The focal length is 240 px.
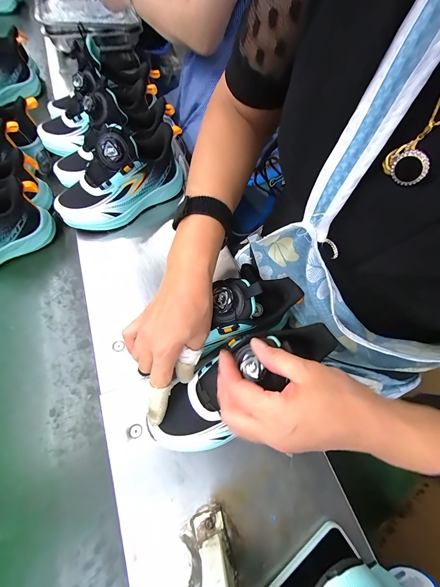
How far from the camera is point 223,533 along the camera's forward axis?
0.25 meters

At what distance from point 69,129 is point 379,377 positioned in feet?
2.19

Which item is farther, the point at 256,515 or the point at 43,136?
the point at 43,136

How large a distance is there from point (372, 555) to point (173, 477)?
0.21m

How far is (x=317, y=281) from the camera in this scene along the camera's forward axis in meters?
0.20

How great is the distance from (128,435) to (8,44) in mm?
831

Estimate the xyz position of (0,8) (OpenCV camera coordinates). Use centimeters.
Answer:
(-65.7, -85.0, 71.0)

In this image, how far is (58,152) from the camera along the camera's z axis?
45.4cm

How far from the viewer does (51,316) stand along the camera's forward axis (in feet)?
1.17

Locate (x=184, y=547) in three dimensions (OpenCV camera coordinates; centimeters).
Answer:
(-3.6, 25.9, 24.3)

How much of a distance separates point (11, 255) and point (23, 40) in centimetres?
61.5

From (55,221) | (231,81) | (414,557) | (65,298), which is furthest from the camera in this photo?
(414,557)

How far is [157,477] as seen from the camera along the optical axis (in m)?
0.27

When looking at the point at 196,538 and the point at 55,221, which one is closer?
the point at 196,538

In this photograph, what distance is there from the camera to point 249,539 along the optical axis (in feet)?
0.82

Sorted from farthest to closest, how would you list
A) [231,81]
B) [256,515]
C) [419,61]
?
[256,515]
[231,81]
[419,61]

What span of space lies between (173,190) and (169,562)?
1.643 feet

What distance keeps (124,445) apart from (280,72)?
1.319 ft

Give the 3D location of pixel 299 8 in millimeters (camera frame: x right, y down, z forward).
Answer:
(53, -191, 159)

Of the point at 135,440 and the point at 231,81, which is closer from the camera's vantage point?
the point at 231,81

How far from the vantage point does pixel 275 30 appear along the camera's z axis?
0.574 feet

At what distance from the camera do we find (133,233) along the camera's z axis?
1.437 feet

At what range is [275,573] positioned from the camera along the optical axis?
0.24m
